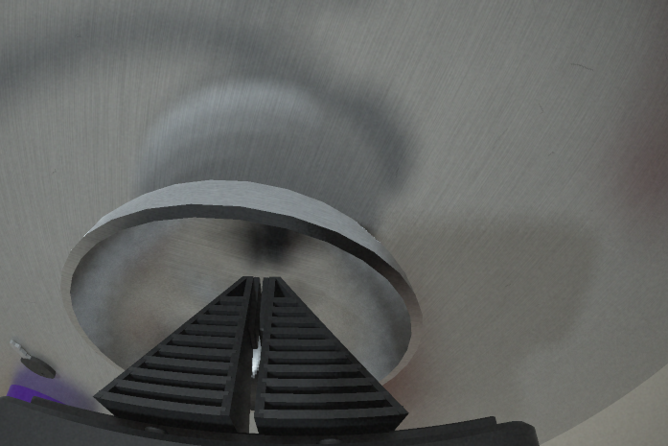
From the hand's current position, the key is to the left.
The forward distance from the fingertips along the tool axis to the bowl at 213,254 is 7 millimetres.
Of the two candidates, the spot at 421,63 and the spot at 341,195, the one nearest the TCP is the spot at 341,195.
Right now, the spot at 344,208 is 35 millimetres from the gripper tips.
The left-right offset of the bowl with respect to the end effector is 16 millimetres to the left.
